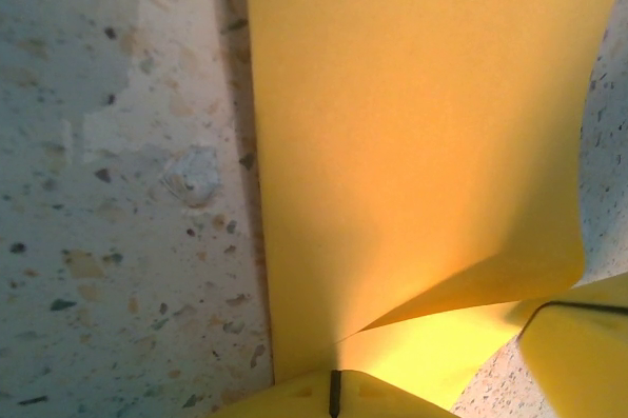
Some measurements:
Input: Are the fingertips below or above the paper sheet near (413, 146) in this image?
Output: below
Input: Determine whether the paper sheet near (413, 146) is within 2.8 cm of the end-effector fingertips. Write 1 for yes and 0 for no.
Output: 0
